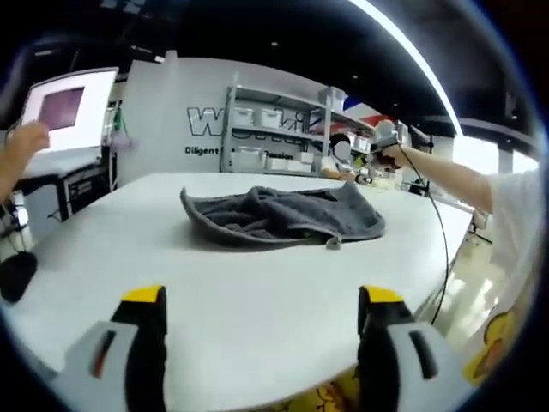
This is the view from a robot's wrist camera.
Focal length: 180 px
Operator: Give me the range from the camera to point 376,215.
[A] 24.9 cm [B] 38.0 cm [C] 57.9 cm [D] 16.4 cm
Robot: B
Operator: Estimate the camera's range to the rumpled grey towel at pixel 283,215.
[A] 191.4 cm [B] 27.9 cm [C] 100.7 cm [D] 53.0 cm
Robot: B
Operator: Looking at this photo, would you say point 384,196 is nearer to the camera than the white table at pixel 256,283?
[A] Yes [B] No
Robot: B
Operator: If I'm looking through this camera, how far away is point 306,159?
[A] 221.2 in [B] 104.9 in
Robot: B
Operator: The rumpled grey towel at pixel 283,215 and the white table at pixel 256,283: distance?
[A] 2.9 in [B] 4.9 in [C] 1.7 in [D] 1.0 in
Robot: B
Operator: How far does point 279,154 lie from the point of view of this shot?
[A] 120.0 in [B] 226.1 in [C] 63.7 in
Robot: A
